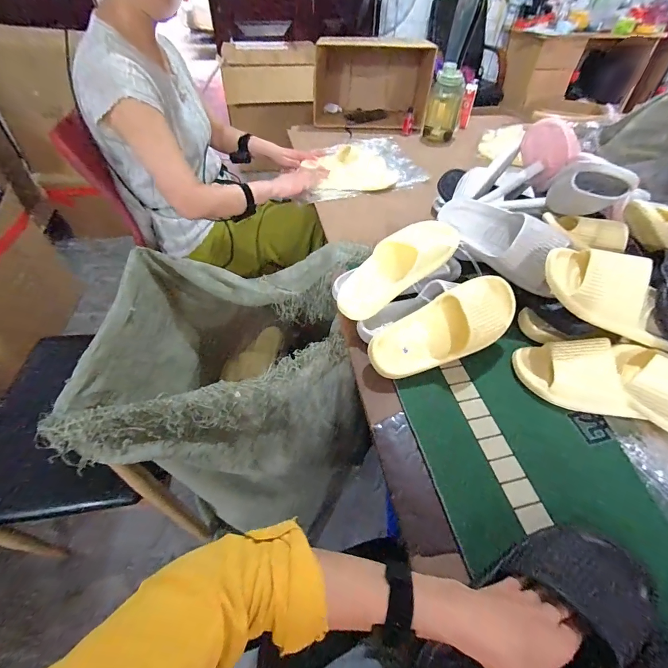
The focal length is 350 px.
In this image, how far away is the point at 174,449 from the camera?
22.59 inches

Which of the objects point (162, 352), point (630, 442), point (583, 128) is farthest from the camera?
point (583, 128)

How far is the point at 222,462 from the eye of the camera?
0.66 m

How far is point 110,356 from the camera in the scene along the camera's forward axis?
0.59m

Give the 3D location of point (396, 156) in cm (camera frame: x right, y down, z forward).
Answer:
(19.1, -54.3, 107.6)

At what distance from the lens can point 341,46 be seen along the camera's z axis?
4.263ft

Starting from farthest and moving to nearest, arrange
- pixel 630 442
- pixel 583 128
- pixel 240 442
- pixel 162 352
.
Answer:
pixel 583 128 → pixel 162 352 → pixel 240 442 → pixel 630 442

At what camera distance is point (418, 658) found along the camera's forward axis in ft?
1.29

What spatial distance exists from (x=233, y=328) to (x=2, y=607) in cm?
85.5

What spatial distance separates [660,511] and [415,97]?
1549 millimetres

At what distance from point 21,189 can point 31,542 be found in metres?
1.86

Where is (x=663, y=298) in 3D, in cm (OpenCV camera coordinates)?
(48.0, -5.2, 51.1)

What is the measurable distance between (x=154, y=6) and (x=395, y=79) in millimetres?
959

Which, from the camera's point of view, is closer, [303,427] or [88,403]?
[88,403]

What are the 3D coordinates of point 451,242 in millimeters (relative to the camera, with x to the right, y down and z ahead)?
(211, -164, 628)

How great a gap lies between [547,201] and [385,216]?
0.35m

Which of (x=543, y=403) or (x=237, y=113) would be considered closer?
(x=543, y=403)

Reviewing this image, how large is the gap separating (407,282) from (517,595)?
0.43m

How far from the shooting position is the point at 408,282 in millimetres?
599

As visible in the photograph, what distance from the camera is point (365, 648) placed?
471mm

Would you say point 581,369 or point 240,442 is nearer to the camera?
point 581,369

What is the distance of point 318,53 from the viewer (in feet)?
3.94

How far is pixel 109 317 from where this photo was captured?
2.036 feet
